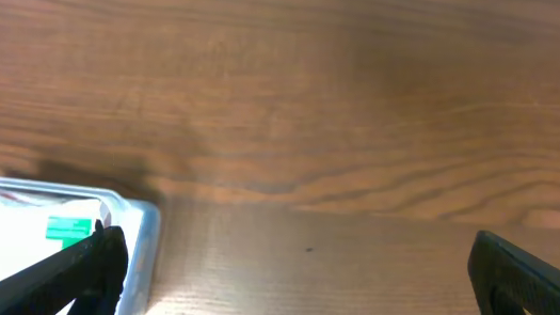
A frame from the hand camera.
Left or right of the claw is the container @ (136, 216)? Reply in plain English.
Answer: Looks like left.
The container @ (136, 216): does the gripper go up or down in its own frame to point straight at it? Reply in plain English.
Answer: Move down.
